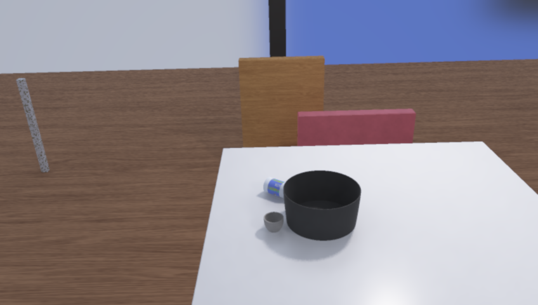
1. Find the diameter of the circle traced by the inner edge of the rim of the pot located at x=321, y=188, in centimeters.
19.3
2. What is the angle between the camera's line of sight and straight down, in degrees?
64
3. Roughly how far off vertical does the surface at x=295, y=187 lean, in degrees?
4
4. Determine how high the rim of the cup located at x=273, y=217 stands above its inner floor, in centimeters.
3.1
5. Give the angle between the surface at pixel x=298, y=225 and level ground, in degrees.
85
